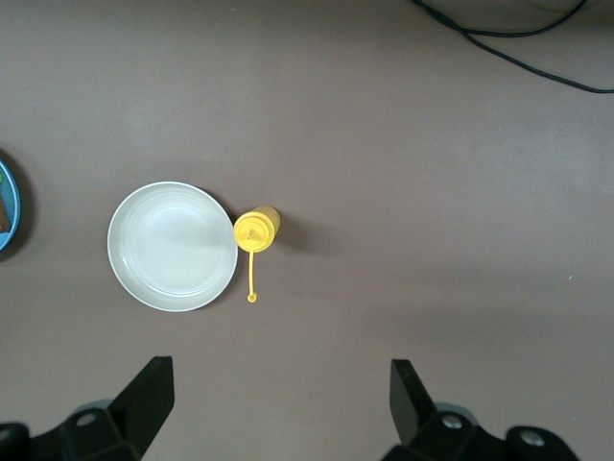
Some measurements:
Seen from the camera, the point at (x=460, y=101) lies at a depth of 53.4 centimetres.
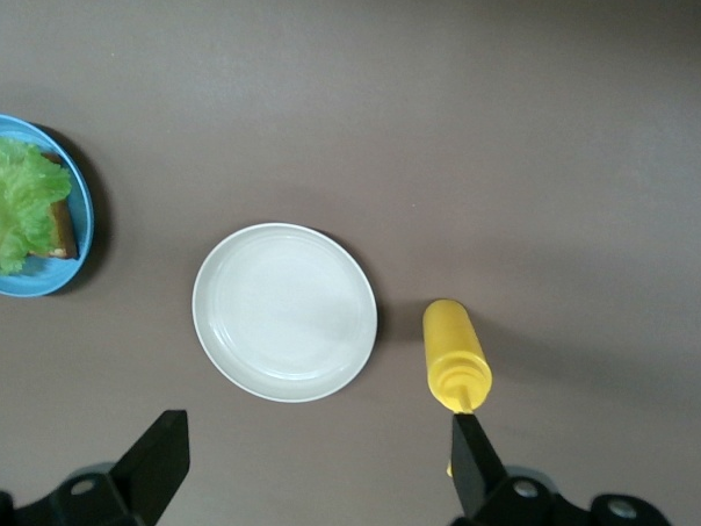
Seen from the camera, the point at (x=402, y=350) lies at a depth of 48.5 centimetres.
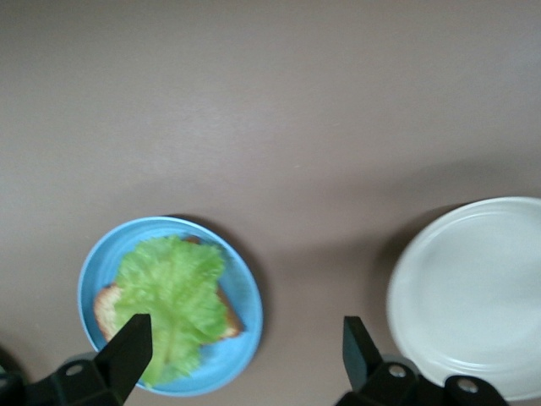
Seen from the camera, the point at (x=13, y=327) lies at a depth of 39.5 centimetres.
